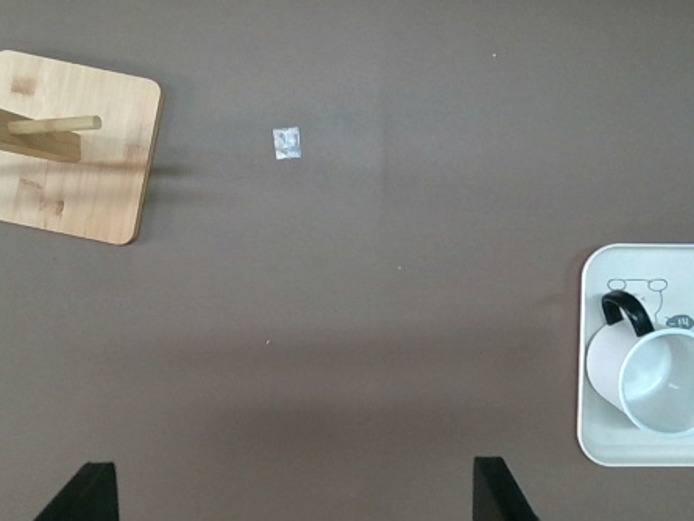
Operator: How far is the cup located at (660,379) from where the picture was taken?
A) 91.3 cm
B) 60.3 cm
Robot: B) 60.3 cm
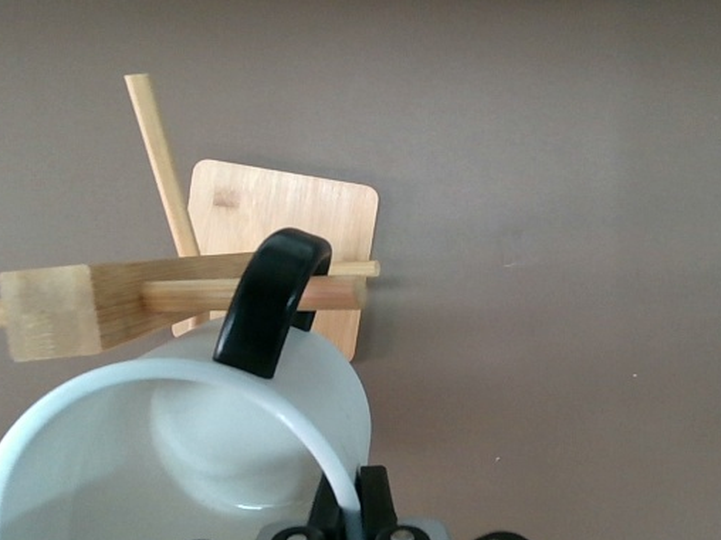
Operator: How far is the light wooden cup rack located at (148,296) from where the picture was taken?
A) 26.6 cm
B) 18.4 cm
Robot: B) 18.4 cm
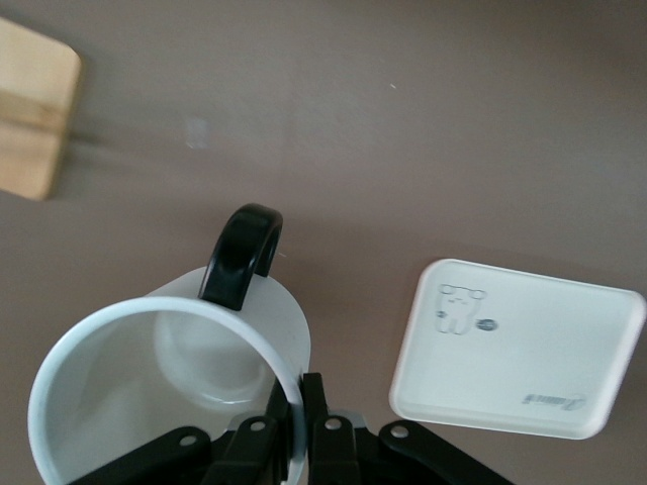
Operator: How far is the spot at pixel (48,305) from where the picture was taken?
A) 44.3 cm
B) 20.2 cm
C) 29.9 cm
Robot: A) 44.3 cm
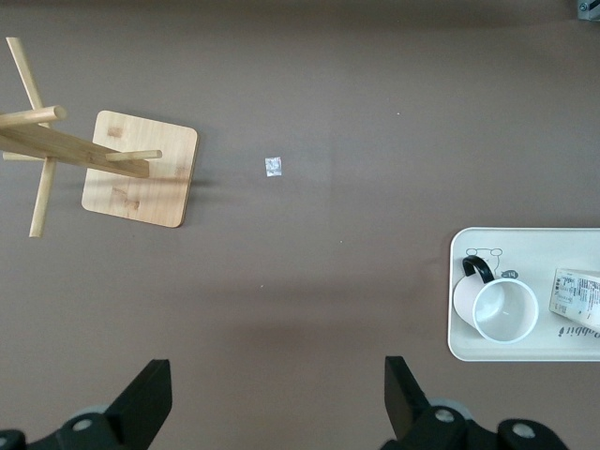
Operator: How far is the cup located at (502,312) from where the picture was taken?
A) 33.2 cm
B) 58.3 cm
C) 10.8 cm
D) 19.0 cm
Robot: B) 58.3 cm
